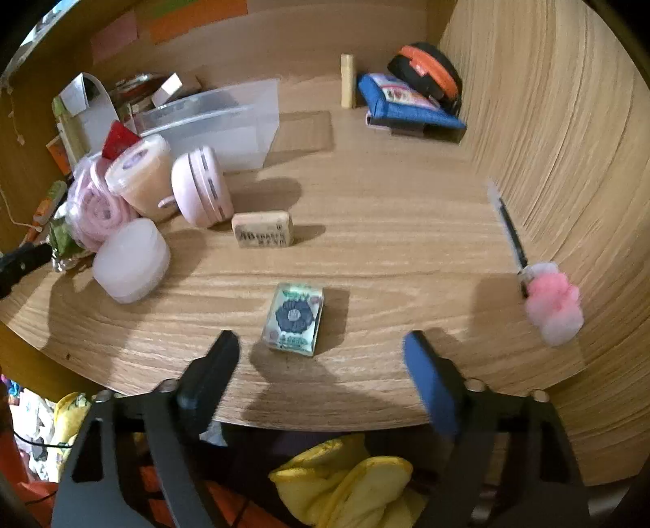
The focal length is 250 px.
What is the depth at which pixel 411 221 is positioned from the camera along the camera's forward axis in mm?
186

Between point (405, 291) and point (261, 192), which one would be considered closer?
point (405, 291)

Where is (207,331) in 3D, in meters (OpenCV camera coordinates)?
(-0.068, 0.037, 0.135)

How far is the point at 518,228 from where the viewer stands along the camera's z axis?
0.592ft

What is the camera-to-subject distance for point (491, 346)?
0.392ft

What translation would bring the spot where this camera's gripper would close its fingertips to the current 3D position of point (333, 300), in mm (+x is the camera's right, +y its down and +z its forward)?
(6, -18, 17)

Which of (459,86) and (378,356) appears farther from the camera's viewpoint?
(459,86)

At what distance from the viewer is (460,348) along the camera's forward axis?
0.121m

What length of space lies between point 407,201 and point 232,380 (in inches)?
7.45

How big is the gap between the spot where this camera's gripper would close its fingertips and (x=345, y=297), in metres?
0.029

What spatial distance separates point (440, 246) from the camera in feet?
0.553

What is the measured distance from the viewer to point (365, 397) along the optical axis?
0.111 metres

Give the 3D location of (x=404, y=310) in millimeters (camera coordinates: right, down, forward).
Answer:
(48, 24, 139)

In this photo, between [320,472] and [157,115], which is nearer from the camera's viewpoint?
[320,472]

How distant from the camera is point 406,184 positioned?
220 mm

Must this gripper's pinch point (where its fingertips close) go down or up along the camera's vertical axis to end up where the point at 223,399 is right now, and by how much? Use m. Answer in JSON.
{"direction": "down", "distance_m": 0.031}

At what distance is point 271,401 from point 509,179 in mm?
282

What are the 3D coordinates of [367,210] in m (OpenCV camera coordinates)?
(0.036, -0.047, 0.196)

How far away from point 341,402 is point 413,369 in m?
0.039

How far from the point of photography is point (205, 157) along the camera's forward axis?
0.149 metres

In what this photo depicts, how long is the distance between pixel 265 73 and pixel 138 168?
35.5 centimetres

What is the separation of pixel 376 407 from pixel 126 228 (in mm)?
217

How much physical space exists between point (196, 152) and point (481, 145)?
0.303 m

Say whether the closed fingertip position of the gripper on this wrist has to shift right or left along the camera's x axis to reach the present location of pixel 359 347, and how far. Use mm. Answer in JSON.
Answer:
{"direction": "right", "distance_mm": 19}

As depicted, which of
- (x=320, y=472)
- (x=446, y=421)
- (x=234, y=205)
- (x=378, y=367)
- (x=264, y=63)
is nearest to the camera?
(x=446, y=421)

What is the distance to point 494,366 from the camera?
11.2 cm

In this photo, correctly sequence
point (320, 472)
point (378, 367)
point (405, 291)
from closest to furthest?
point (378, 367), point (405, 291), point (320, 472)
